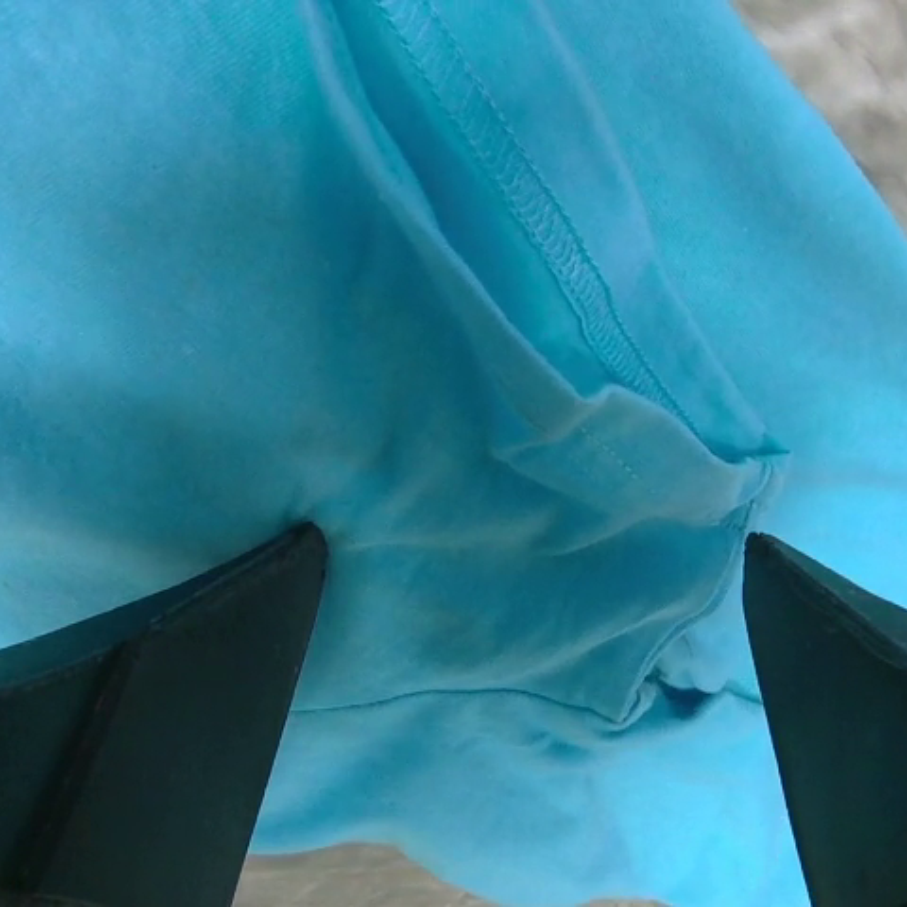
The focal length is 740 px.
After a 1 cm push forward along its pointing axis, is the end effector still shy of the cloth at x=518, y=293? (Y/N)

Y.

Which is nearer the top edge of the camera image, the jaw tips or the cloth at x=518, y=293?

The cloth at x=518, y=293.

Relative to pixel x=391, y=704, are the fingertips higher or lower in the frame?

Higher.

